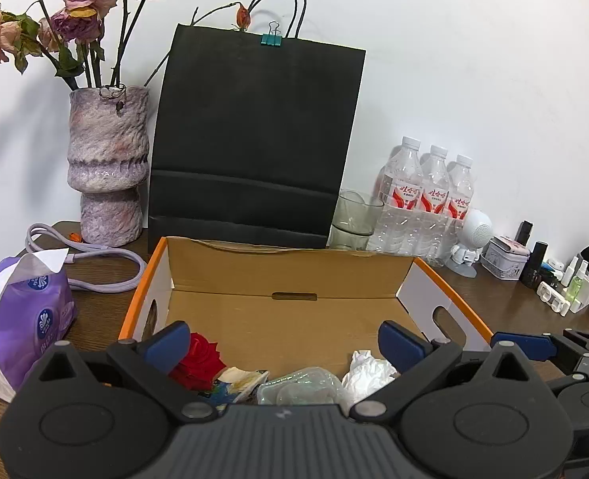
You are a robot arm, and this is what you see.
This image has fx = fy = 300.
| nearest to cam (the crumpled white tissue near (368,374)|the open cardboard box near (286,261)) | The crumpled white tissue. |
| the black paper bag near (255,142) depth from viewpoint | 14.1 inches. |
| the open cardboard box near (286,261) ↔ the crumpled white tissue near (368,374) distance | 6.5 inches. |
